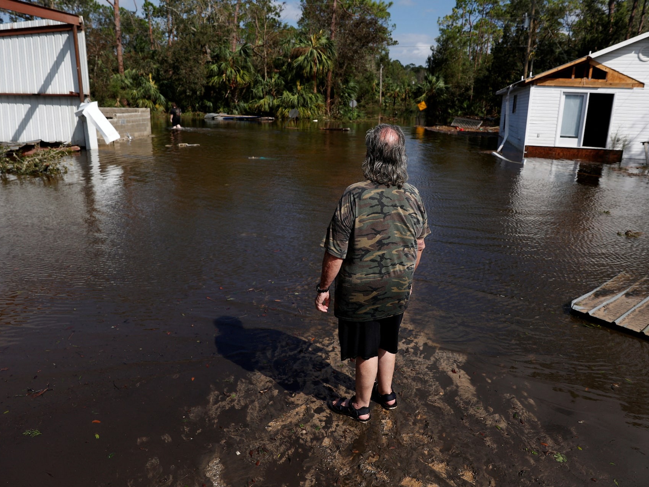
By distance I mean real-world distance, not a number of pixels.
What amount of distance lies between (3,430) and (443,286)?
4.09 meters

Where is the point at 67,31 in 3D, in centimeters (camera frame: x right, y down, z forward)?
(-813, -669, 1542)

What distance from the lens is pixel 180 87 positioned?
4284 centimetres

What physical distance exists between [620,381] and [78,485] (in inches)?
144

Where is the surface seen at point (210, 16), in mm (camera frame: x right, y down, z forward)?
(-10702, -21201, 45722)

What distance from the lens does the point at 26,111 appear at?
16238mm

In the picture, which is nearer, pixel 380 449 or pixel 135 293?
pixel 380 449

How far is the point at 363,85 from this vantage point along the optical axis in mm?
50731

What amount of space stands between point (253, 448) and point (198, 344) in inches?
52.7

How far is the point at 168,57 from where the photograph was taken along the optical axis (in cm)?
4349

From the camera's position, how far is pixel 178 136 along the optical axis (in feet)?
72.2

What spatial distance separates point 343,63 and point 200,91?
525 inches

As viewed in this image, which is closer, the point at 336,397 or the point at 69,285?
the point at 336,397

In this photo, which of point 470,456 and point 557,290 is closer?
point 470,456

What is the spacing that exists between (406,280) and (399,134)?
2.70 ft

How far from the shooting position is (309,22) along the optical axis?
170 ft

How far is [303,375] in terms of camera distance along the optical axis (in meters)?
3.60

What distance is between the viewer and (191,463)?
2719mm

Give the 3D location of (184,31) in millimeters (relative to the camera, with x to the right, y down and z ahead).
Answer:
(-12690, -19184, 44341)

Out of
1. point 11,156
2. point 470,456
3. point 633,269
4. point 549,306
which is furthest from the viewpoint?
point 11,156

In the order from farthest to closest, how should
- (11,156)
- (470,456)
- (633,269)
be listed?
1. (11,156)
2. (633,269)
3. (470,456)

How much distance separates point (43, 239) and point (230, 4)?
5084cm

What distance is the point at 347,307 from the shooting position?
281 cm
